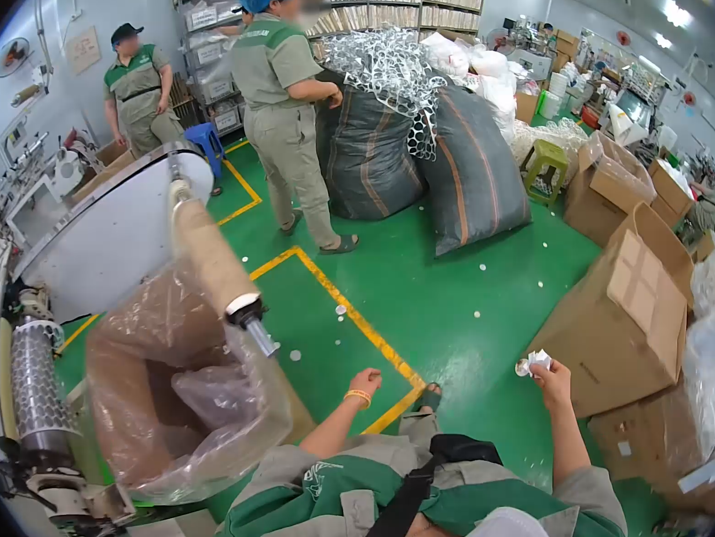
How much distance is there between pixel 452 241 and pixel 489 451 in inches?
48.70

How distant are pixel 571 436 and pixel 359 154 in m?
1.49

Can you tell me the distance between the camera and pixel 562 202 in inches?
81.21

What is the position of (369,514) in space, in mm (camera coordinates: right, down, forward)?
(7, 186, 153)

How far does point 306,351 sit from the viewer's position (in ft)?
4.45

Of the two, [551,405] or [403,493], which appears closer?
[403,493]

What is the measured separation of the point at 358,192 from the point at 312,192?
410mm

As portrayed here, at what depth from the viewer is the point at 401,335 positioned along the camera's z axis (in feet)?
4.54

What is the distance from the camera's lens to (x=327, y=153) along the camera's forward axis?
58.75 inches

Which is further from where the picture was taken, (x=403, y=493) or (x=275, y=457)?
(x=275, y=457)

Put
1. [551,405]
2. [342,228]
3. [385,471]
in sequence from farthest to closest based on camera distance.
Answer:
[342,228]
[551,405]
[385,471]

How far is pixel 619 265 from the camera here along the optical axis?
2.524 ft

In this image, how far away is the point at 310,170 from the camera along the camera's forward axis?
48.32 inches

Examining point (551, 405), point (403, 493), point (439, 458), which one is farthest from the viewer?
point (551, 405)

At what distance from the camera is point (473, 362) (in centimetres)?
131.2

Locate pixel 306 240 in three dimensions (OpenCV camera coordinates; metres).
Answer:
(-0.328, -0.178, 1.785)

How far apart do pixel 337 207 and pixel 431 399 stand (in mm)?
1269

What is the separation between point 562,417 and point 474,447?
17.5 cm

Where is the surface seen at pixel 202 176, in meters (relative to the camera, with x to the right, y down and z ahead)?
(-0.477, -0.281, 0.736)

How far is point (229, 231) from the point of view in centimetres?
181.3

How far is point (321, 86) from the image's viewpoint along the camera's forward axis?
886mm

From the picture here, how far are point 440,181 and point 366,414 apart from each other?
1.36 m
